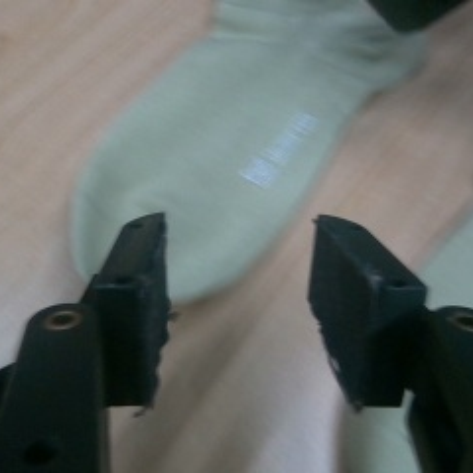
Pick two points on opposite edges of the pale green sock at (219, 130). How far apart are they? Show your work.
True size ≈ 8.0 cm
Opposite edges: (159, 81), (301, 197)
Size in pixels = sqrt((301 - 159)^2 + (197 - 81)^2) = 183 px
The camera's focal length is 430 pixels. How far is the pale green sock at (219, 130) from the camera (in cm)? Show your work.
Depth = focal length * true size / size in pixels = 430 * 8.0 / 183 = 18.8 cm
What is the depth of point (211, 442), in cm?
12.9
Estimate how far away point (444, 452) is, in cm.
6.2
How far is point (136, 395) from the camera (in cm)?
7.5
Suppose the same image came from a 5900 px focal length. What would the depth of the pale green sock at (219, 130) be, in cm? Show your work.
Depth = focal length * true size / size in pixels = 5900 * 8.0 / 183 = 257.9 cm
